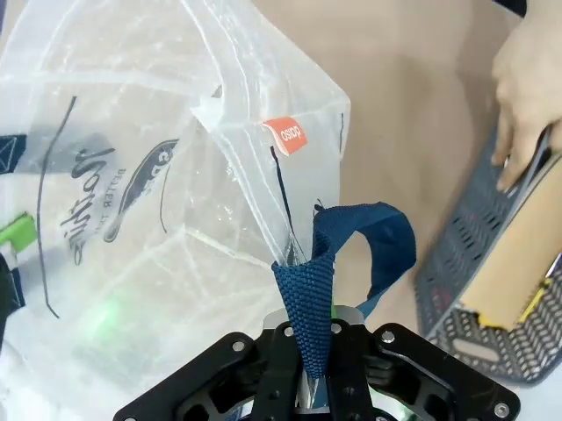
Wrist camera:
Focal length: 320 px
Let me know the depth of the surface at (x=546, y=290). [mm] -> 355 millimetres
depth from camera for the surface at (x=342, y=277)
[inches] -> 15.7 inches
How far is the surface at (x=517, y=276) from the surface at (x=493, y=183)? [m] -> 0.182 metres
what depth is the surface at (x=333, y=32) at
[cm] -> 30.9 centimetres
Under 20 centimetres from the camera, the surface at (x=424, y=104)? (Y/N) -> N
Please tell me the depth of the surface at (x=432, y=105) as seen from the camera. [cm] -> 31.5 centimetres
